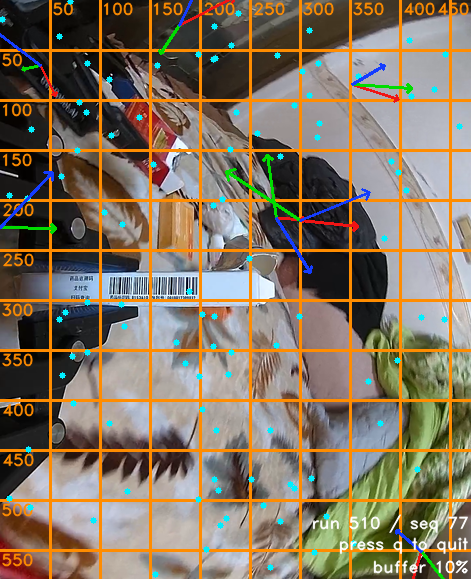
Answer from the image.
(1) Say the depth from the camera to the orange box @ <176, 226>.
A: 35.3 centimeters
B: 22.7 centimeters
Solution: A
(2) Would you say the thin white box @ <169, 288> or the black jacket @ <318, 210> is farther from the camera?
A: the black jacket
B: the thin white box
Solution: A
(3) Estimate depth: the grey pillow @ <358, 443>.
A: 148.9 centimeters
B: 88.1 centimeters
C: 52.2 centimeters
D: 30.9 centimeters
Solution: C
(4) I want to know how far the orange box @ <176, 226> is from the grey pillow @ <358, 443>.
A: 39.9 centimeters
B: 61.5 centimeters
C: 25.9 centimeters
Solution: B
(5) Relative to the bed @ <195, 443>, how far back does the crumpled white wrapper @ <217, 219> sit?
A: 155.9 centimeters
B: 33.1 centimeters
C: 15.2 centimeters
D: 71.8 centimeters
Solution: C
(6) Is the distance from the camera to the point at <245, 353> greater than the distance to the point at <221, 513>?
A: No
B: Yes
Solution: B
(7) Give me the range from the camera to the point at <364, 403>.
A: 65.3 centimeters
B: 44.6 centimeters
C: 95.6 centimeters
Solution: A
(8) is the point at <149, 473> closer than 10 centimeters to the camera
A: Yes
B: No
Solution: B
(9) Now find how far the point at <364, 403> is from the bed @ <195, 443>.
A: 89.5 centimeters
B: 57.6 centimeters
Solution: B
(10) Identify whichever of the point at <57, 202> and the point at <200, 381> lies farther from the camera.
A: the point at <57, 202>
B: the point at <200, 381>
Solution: B
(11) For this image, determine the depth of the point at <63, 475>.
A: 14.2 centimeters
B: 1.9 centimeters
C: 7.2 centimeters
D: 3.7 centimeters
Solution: A
